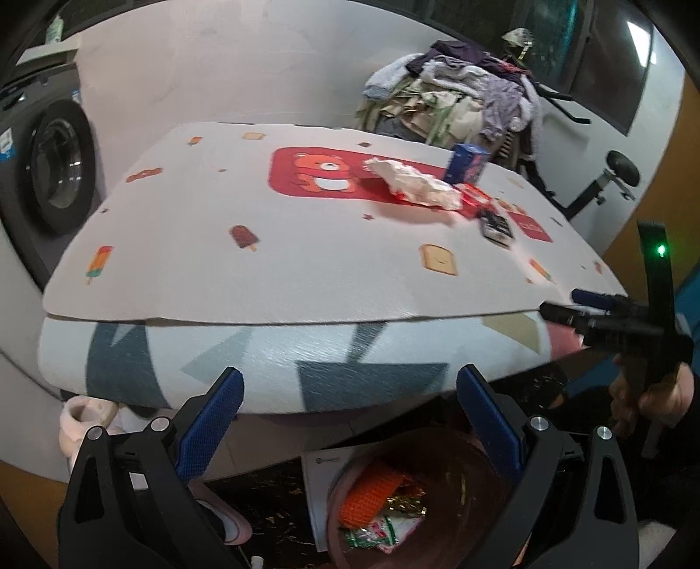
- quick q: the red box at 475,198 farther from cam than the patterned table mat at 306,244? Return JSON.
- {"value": true}
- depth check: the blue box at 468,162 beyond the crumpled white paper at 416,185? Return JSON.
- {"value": true}
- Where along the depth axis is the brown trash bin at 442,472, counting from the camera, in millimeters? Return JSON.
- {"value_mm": 368}
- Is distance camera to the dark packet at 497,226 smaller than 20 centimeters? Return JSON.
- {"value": false}
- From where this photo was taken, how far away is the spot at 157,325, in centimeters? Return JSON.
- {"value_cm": 17}
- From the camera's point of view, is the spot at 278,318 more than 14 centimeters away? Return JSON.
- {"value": true}
